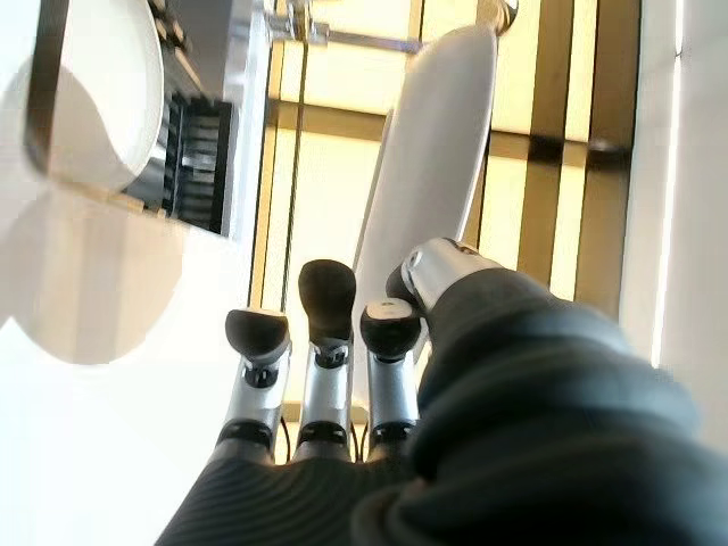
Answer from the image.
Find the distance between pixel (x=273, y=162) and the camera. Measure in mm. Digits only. 644
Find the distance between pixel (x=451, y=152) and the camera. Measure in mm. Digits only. 156
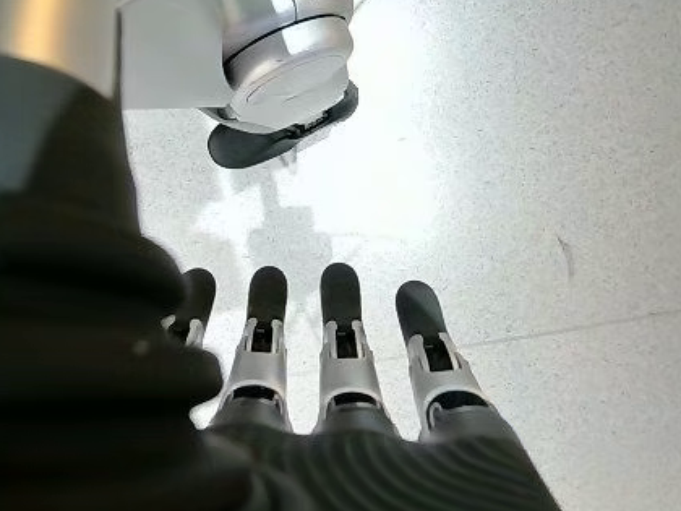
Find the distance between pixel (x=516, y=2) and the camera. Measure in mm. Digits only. 546
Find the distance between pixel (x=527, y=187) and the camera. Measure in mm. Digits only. 597
